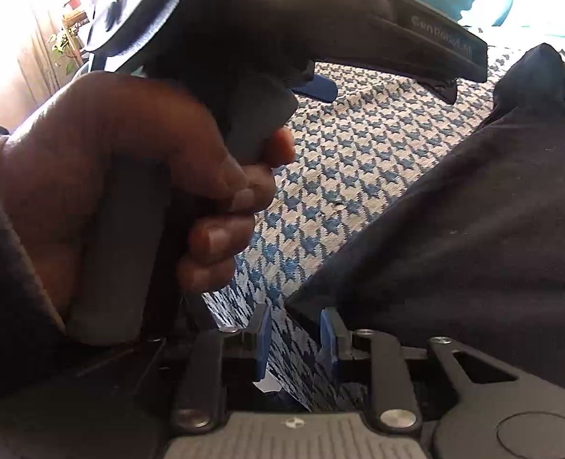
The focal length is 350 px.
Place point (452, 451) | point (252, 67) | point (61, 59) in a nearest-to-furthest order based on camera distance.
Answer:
point (452, 451), point (252, 67), point (61, 59)

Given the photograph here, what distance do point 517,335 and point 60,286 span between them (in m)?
0.19

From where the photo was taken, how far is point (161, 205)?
0.11 metres

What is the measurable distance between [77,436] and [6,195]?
0.07 meters

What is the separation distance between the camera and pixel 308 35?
0.347ft

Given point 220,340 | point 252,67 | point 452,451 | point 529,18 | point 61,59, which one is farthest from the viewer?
point 61,59

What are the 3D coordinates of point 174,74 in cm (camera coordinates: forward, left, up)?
(10.7, 3.7, 5.2)

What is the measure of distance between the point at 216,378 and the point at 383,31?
0.364 ft

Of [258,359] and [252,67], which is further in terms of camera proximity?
[252,67]

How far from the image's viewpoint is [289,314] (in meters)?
0.22

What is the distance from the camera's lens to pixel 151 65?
107 mm

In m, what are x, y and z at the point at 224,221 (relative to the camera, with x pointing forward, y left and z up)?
(0.127, 0.021, 0.003)

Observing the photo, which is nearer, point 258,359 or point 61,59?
point 258,359

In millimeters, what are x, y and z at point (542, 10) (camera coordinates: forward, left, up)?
(346, -394, 339)

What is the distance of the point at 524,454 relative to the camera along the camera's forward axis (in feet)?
0.13

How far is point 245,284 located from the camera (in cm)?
26.9

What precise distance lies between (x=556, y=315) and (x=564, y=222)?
0.222 feet

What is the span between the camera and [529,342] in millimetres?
133

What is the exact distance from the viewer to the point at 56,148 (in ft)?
0.29

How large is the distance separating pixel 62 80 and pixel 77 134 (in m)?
2.36

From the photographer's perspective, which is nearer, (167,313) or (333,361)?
(333,361)

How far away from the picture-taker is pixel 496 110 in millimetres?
284

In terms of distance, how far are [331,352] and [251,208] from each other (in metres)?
0.07
